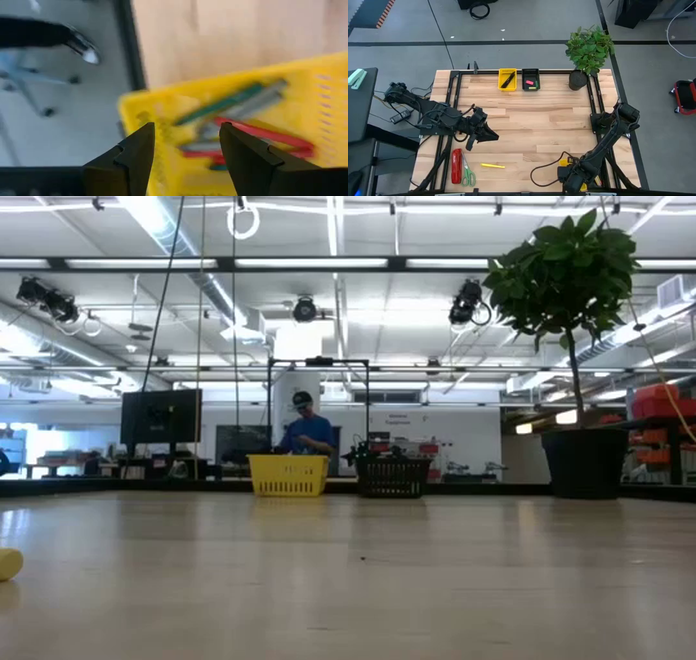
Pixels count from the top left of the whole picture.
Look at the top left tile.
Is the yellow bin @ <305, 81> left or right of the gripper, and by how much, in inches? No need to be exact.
4 inches to the right
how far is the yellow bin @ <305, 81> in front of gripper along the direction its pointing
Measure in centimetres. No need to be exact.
4 centimetres
